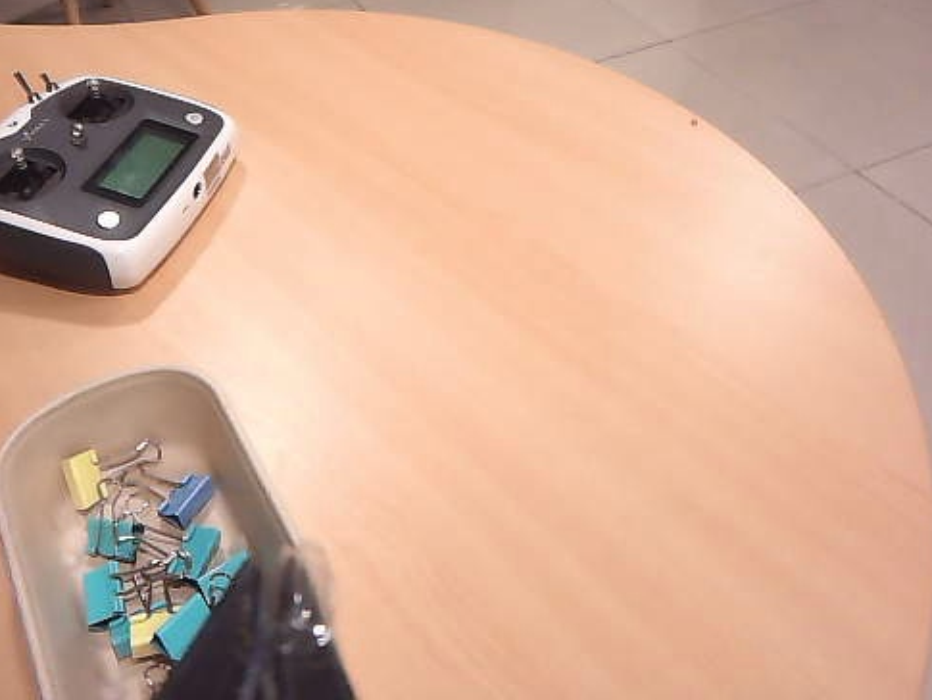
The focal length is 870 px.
**Question:** When adding a border on one side to centre the stray yellow clip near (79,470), which side is left without a border, right or left?
**Answer:** Right.

**Question:** If the gripper needs to retreat from the stray yellow clip, does it go left or right from the camera's viewpoint?
**Answer:** Right.

